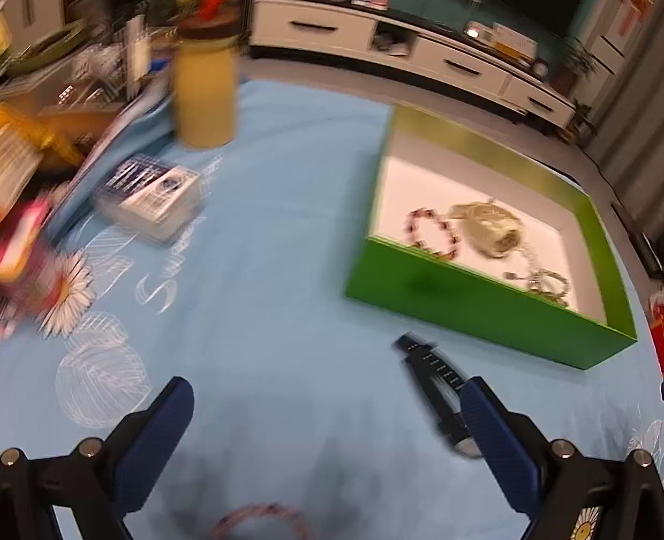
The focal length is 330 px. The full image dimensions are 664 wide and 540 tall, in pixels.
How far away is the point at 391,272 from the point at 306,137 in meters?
0.225

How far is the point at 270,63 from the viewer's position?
1.469m

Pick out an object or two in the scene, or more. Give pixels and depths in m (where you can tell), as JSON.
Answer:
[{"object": "blue cloth", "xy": [271, 225], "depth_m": 0.272}, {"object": "black watch", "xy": [436, 390], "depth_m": 0.199}, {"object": "pink bead bracelet", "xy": [263, 539]}]

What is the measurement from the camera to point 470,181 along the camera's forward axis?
1.175ft

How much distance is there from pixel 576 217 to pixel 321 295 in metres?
0.347

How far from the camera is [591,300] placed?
10.95 inches

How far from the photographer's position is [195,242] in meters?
0.247

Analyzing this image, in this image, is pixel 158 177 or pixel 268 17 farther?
pixel 268 17

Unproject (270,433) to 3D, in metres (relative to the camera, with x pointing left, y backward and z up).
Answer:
(0.037, -0.181, -0.099)

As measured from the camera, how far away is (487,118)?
167.3cm

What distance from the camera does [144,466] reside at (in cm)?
6.5

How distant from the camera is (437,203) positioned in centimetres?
33.4

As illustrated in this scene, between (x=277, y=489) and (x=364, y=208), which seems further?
(x=364, y=208)

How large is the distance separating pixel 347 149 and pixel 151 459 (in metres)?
0.352

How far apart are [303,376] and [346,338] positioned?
0.137 ft

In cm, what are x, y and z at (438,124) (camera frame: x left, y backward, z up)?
(-11.3, -31.3, 15.6)

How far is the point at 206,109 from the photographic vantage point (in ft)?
0.925
